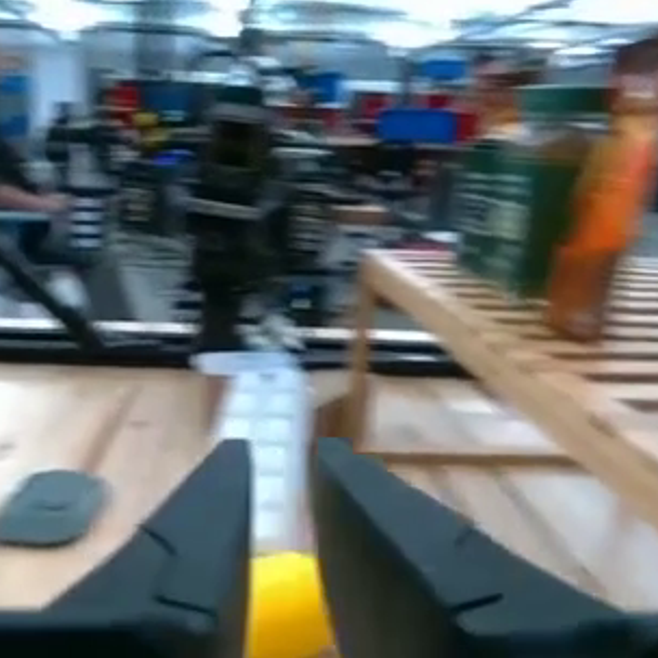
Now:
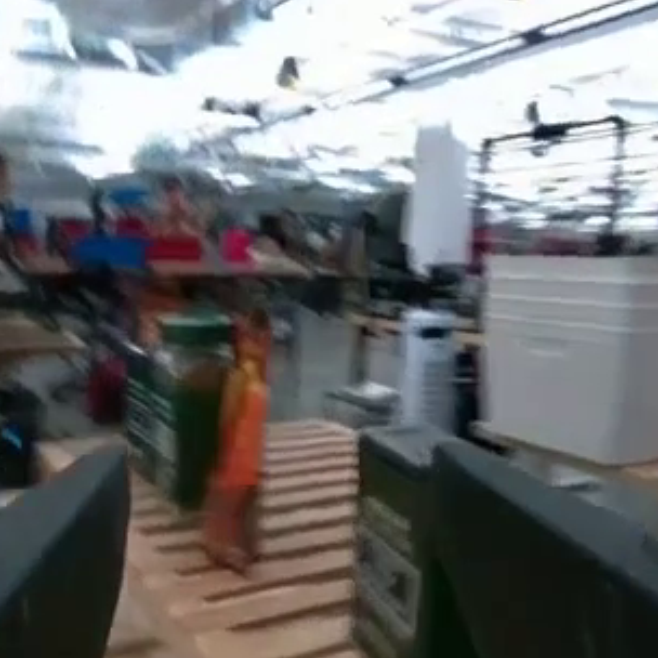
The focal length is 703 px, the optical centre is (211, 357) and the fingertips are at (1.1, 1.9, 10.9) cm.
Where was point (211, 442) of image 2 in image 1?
[561, 218]
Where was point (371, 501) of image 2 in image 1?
out of view
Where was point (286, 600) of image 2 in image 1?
[643, 366]
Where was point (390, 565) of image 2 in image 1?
out of view
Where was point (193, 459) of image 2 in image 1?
[539, 239]
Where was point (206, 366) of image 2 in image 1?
[569, 138]
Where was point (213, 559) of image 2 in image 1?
[555, 330]
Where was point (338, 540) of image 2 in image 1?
out of view
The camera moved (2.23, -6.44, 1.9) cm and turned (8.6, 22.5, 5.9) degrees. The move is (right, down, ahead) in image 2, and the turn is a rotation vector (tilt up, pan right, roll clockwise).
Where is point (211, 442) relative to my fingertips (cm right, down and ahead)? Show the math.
Same point in image 1: (561, 218)
Lens distortion: small
Corrected for the turn = (561, 218) rotated by (-8.6, -22.5, -5.9) degrees = (248, 317)
Shift in y = 317 − 442 = -125 px
Pixels from centre = 317 − 357 = -40 px
Depth = (focal length × move down − pixels from centre × move ahead) / shift = (703 × (-6.44) − (-40) × 1.9) / (-125) = (-4527.32 − (-76)) / (-125) = -4451.32 / (-125) = 35.6 cm
Right of the camera = (x − centre x) × depth / focal length = (211 − 211) × 35.6 / 703 = 0.0 cm
Down from the camera = (y − centre y) × depth / focal length = (442 − 357) × 35.6 / 703 = 4.3 cm
From the fingertips = (right, down, depth) − fingertips = (0.0, 4.3, 35.6) − (1.1, 1.9, 10.9) = (-1.1, 2.4, 24.7) cm
Between the fingers? no
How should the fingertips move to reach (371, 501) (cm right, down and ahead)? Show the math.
Same point in image 1: out of view, so can't triangulate
Depth ≈ 23.9 cm
Right of the camera = (x − centre x) × depth / focal length = (371 − 211) × 23.9 / 703 = 5.4 cm
Down from the camera = (y − centre y) × depth / focal length = (501 − 357) × 23.9 / 703 = 4.9 cm
From the fingertips = (right, down, depth) − fingertips = (5.4, 4.9, 23.9) − (1.1, 1.9, 10.9) = (4.3, 3.0, 13.0) cm
Between the fingers? no
